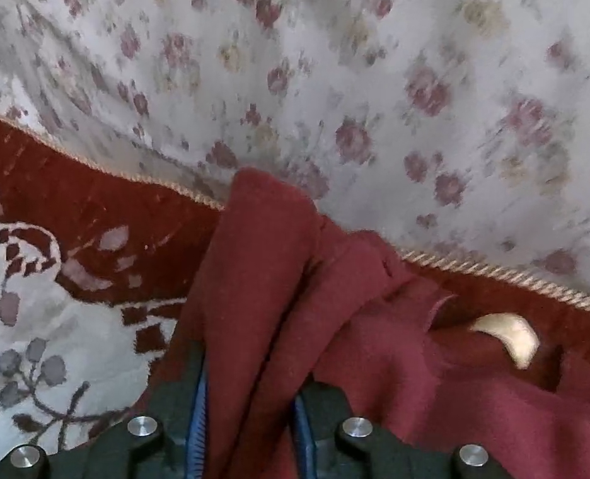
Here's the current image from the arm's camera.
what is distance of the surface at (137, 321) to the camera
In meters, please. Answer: 0.263
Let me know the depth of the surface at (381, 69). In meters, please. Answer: 0.215
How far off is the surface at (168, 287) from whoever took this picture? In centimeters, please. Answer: 28.4
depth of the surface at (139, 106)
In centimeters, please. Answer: 31.9
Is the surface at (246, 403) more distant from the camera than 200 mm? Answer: No
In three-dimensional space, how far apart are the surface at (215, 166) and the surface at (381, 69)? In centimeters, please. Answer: 16.2
